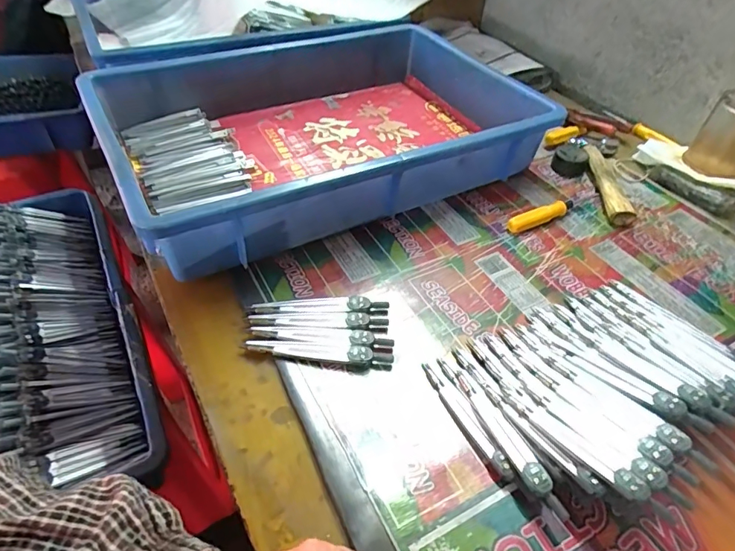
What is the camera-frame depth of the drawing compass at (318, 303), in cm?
37.6
